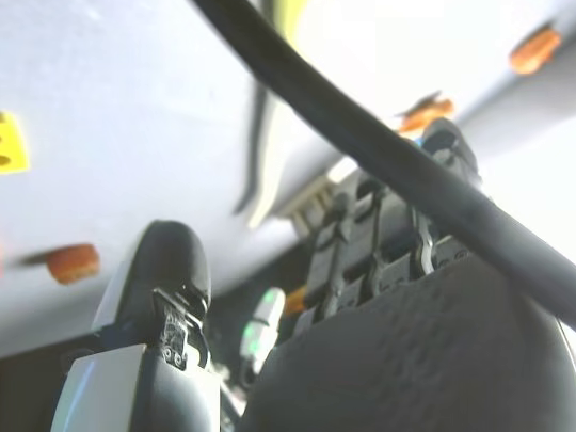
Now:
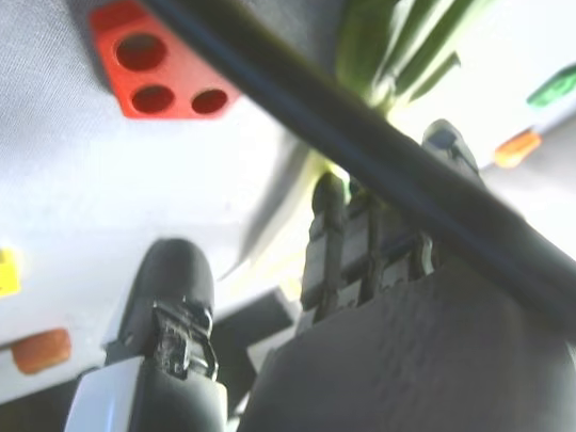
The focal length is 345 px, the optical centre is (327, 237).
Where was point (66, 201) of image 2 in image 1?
[45, 53]
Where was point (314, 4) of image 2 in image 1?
out of view
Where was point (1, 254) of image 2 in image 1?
[2, 116]
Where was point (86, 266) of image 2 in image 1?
[90, 156]
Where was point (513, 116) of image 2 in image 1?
out of view
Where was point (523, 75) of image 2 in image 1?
out of view
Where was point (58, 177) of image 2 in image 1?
[29, 18]
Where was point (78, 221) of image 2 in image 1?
[64, 86]
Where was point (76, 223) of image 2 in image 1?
[62, 88]
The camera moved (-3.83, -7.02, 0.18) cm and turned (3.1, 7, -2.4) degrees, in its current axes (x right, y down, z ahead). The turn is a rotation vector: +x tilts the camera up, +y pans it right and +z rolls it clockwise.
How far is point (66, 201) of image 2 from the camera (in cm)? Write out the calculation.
Match in image 1: (45, 53)
Lens distortion: small
Without the rotation = (45, 53) rotated by (-3.1, -7, 2.4) degrees = (-14, 43)
Shift in y = 43 − 201 = -158 px
Pixels from centre = 43 − 237 = -194 px
Depth = (focal length × move down − pixels from centre × move ahead) / shift = (345 × (-7.02) − (-194) × 0.18) / (-158) = (-2421.9 − (-34.92)) / (-158) = -2386.98 / (-158) = 15.1 cm
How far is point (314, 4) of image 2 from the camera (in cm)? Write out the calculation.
Match in image 1: out of view, so can't triangulate
Depth by eye ≈ 11.0 cm
